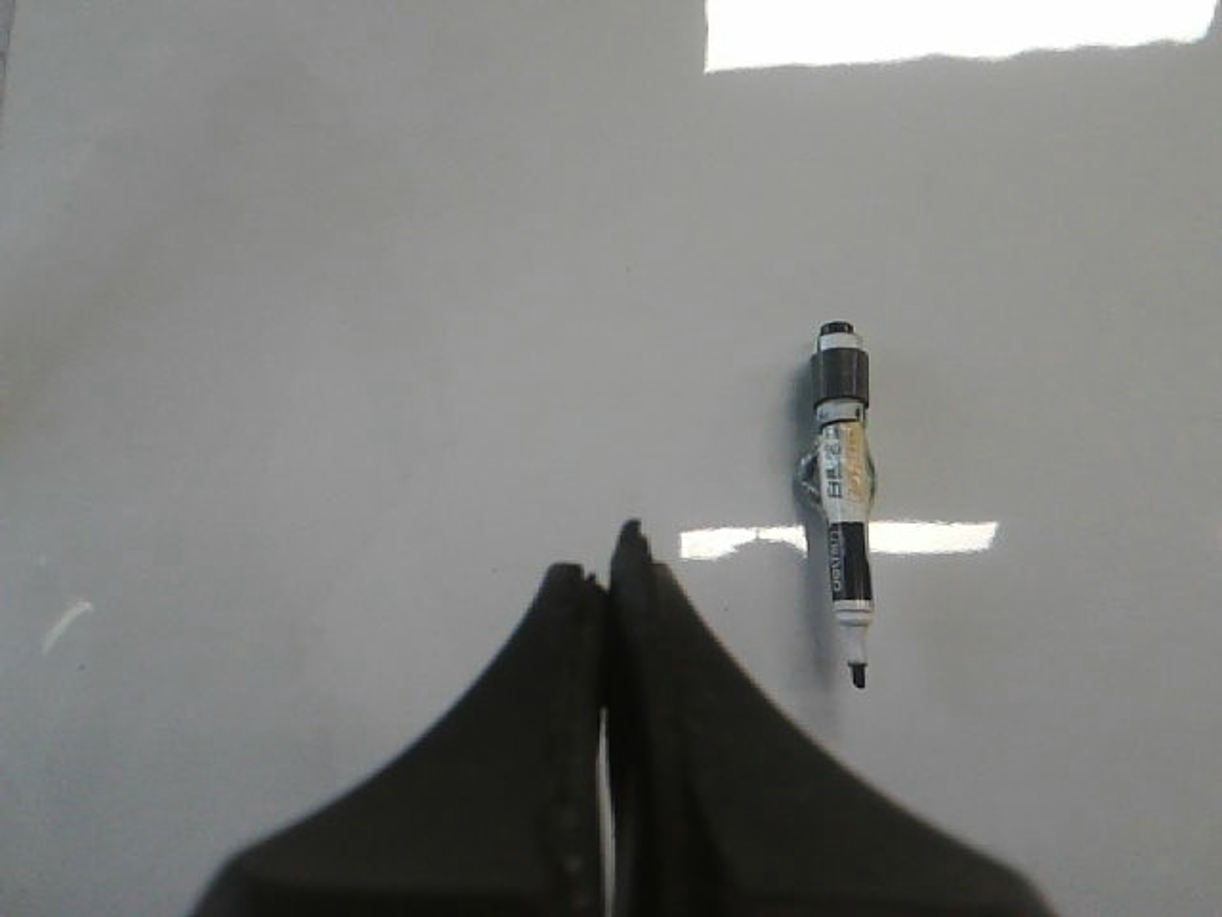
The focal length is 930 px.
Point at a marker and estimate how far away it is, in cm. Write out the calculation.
Position in the image: (837, 476)
Edges: (841, 321), (841, 631)
Size in the image = 631 - 321 = 310 px
True size ≈ 11.9 cm
Distance from the camera = focal length * true size / size in the image = 930 * 11.9 / 310 = 35.7 cm
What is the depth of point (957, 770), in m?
0.36
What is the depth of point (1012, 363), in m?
0.39
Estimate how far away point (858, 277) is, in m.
0.40
